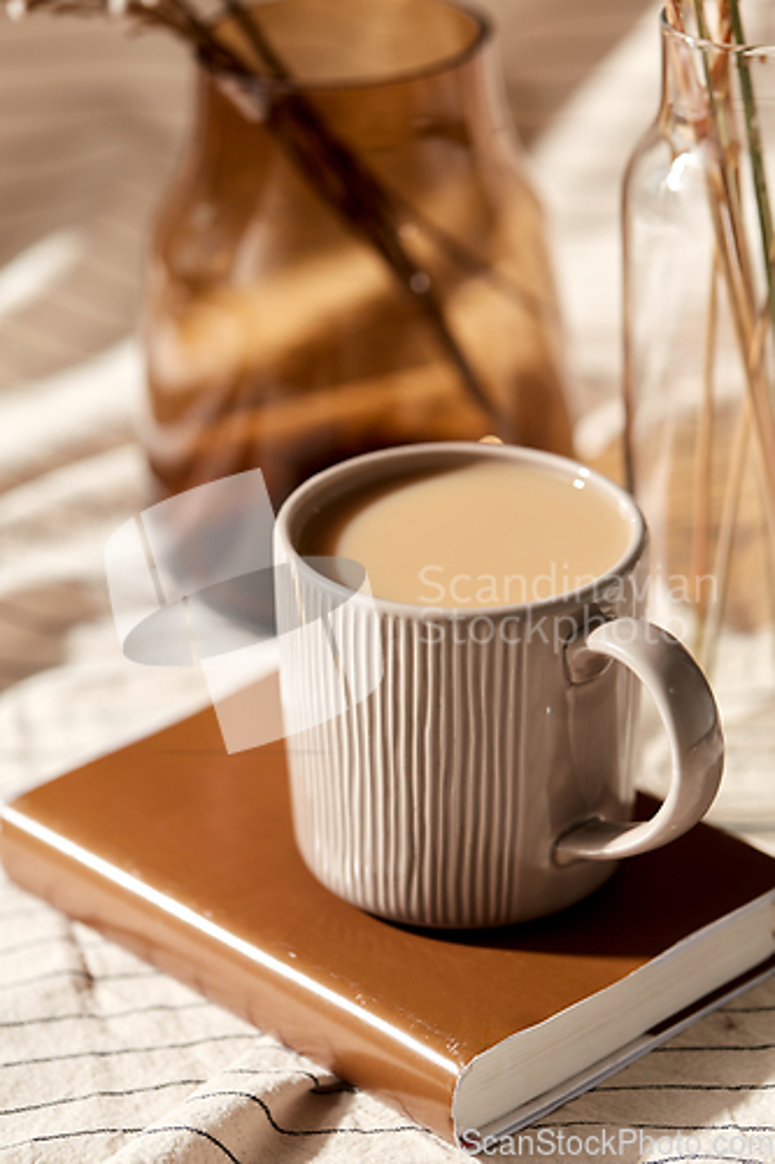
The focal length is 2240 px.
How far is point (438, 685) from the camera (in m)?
0.500
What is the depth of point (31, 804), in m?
0.583
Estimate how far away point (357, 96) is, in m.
0.665
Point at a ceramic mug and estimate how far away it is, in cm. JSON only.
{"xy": [475, 722], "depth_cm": 50.4}
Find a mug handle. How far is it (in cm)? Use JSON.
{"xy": [683, 734], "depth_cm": 48.7}
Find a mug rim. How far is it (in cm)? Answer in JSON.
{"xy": [457, 450], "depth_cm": 55.4}
